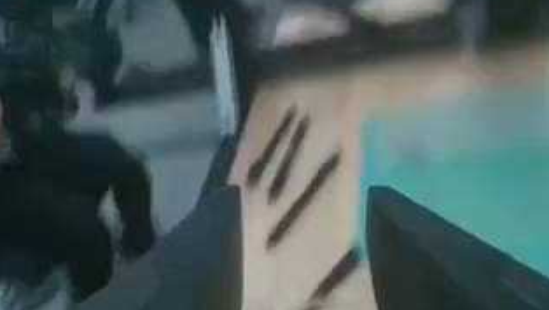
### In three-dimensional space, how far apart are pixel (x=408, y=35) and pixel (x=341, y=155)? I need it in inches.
8.3 in

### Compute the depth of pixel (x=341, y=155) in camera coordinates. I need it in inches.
25.4 in

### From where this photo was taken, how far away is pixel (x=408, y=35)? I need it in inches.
29.4 in

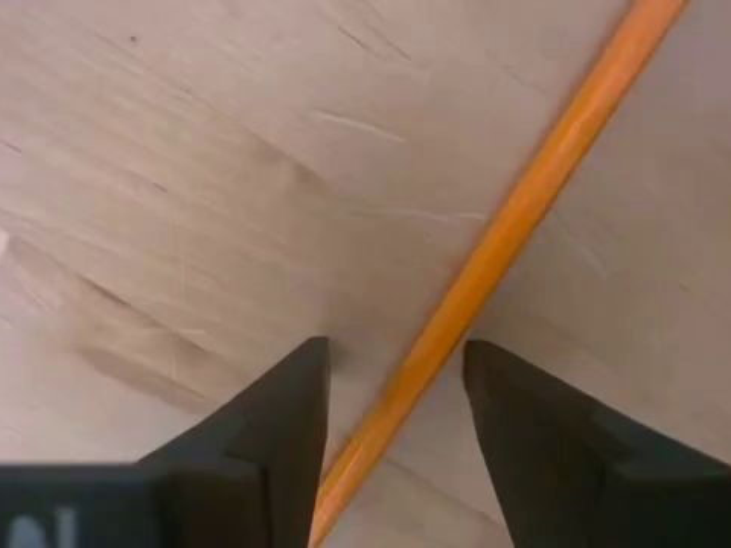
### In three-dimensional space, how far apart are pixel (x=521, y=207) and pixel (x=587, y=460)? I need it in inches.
1.9 in

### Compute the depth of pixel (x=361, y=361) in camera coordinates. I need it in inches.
4.0 in

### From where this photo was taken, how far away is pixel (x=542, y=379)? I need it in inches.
3.1 in

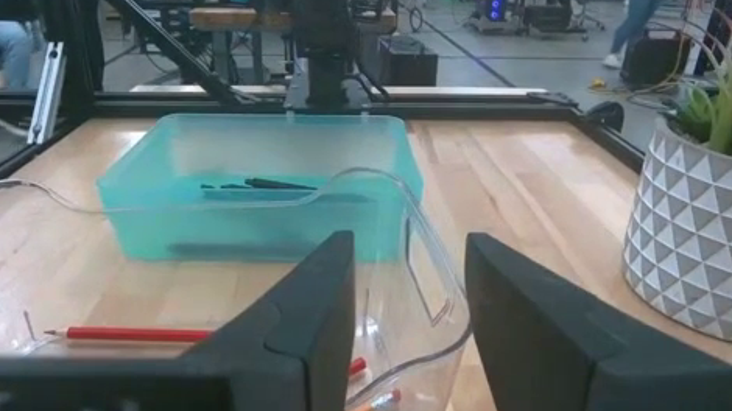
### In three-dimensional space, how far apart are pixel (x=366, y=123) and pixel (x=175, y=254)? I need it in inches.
9.8 in

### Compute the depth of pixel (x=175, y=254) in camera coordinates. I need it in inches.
15.8 in

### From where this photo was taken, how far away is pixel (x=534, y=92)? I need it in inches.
32.3 in

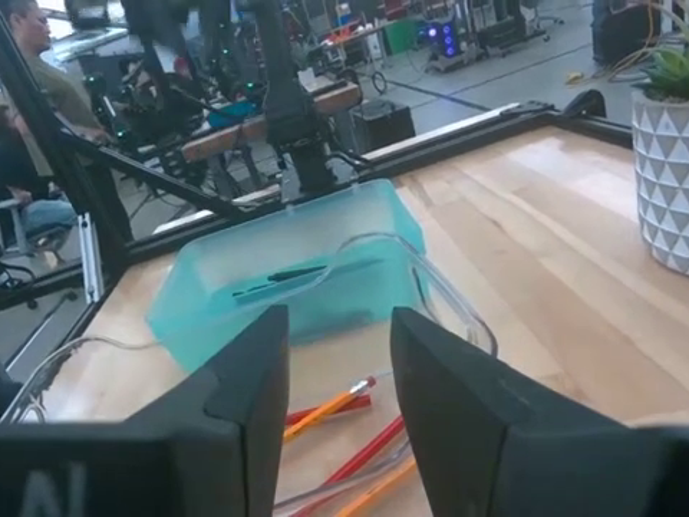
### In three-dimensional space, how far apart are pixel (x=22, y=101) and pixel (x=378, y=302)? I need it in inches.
23.7 in

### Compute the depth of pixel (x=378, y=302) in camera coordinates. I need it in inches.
15.9 in

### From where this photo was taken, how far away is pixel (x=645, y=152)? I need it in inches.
13.8 in

